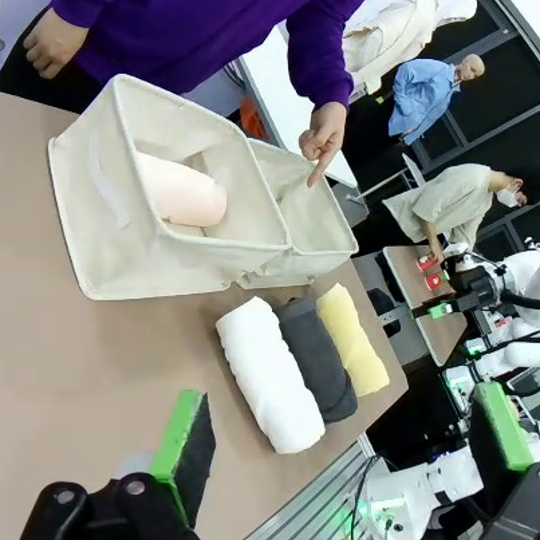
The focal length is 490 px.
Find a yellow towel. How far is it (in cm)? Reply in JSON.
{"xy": [334, 306], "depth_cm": 91.9}
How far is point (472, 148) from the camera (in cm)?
429.6
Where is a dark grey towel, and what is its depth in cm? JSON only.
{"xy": [304, 332], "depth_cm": 75.6}
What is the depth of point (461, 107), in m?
4.343
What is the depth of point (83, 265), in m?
0.484
